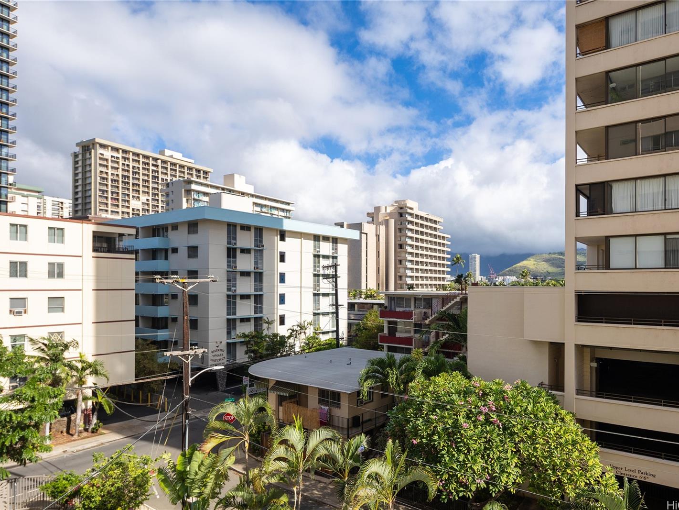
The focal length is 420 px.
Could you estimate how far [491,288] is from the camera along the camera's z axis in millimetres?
23825

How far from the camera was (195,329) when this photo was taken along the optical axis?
4584 cm

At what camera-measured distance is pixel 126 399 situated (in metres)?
40.6

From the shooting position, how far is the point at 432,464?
17.6 meters

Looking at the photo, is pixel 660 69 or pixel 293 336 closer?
pixel 660 69

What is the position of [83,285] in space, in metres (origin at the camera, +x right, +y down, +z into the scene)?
(-20.13, 2.40, 33.88)

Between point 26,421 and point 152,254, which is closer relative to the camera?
point 26,421

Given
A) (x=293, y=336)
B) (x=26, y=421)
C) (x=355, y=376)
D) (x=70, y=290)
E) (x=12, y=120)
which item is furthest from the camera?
(x=12, y=120)

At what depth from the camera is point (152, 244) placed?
49.1 m

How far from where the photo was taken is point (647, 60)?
19778mm

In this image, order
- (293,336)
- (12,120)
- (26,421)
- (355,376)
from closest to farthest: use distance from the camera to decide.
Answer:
1. (26,421)
2. (355,376)
3. (293,336)
4. (12,120)

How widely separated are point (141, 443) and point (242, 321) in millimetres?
19739

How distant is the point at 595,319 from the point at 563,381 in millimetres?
4370

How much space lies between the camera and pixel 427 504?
20.8 metres

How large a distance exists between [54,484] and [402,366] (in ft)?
56.1

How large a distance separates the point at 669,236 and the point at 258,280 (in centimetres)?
4098

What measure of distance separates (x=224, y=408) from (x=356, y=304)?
50.5 metres

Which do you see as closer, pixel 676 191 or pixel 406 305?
pixel 676 191

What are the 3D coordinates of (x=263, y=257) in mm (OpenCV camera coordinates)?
(-9279, 331, 51576)

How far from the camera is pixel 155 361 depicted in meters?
39.1

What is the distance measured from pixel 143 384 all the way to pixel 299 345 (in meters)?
17.9

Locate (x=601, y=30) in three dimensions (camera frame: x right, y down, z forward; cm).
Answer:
(1407, -1204, 2200)

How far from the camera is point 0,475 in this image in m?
17.4
